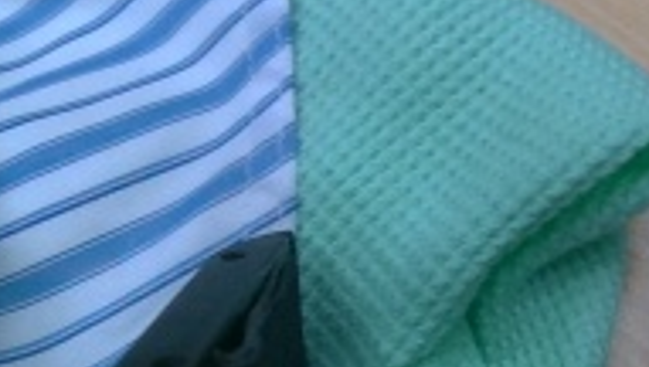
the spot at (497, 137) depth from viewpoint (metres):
0.089
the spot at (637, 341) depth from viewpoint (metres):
0.102
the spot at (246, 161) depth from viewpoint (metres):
0.103
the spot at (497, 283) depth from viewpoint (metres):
0.088
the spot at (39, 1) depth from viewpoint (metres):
0.128
